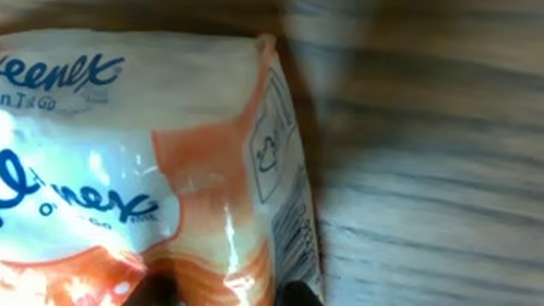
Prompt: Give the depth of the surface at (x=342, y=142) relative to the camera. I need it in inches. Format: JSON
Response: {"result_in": 3.8}

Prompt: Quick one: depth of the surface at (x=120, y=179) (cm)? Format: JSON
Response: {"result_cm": 7.7}

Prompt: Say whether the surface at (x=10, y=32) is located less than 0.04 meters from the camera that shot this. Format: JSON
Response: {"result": false}

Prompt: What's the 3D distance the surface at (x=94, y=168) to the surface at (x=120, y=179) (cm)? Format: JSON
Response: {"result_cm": 0.4}

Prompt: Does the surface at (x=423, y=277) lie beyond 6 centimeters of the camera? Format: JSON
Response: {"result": true}

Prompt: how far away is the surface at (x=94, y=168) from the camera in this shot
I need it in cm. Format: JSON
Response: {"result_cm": 7.7}

